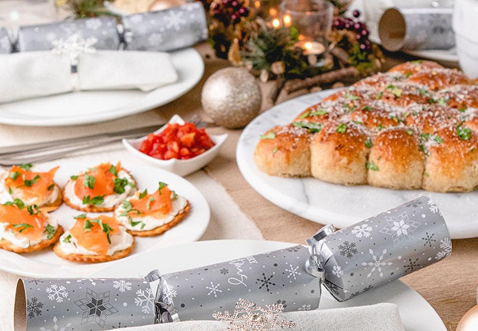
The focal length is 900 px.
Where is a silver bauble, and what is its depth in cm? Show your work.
Location: (232, 97)
Opposite edges: (218, 70), (245, 125)
Span in pixels = sqrt((245 - 218)^2 + (125 - 70)^2) = 61 px
Physical span ≈ 6.4 cm
Distance from the camera = focal length * physical span / span in pixels = 900 * 6.4 / 61 = 94.4 cm
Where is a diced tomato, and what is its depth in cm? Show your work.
Location: (176, 142)
Opposite edges: (139, 147), (210, 138)
Span in pixels = sqrt((210 - 139)^2 + (147 - 138)^2) = 72 px
Physical span ≈ 6.9 cm
Distance from the camera = focal length * physical span / span in pixels = 900 * 6.9 / 72 = 86.2 cm
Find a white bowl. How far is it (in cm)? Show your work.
Location: (176, 162)
Opposite edges: (126, 149), (216, 154)
Span in pixels = sqrt((216 - 126)^2 + (154 - 149)^2) = 90 px
Physical span ≈ 8.7 cm
Distance from the camera = focal length * physical span / span in pixels = 900 * 8.7 / 90 = 87.0 cm
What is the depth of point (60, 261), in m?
0.727
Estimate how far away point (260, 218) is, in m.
0.804
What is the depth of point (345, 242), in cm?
63.8
